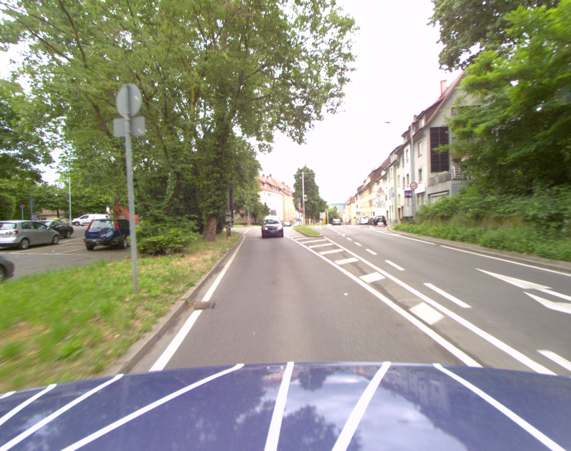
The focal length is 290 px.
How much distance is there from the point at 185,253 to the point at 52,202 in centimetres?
4745

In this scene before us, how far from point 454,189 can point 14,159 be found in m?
39.4

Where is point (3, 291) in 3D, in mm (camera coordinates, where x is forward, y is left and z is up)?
(6419, 6187, -1451)

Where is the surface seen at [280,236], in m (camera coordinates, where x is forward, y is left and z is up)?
(20.91, 0.38, -0.81)

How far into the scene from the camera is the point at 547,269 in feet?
23.5

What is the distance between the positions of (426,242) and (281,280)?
10.2m

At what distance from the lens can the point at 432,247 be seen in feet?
41.3

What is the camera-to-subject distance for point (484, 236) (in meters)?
12.1

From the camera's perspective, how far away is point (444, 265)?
848cm

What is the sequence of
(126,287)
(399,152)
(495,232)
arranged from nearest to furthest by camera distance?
1. (126,287)
2. (495,232)
3. (399,152)

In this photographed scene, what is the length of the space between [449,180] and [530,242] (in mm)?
16428

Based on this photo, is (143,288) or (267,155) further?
(267,155)

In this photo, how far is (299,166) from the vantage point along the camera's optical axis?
5662 cm

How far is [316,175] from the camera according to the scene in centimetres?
5619

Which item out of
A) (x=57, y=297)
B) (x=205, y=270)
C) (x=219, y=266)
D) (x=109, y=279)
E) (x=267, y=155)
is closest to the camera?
(x=57, y=297)

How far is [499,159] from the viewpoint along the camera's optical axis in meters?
15.8

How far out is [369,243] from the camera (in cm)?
1495

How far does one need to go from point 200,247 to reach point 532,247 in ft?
42.0

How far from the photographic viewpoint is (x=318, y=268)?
8836mm

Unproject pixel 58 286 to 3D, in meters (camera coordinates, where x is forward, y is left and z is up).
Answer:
(6.46, 5.04, -1.34)

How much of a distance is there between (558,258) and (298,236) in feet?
50.9

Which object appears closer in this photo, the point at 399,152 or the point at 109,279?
the point at 109,279

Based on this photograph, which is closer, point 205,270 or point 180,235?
point 205,270
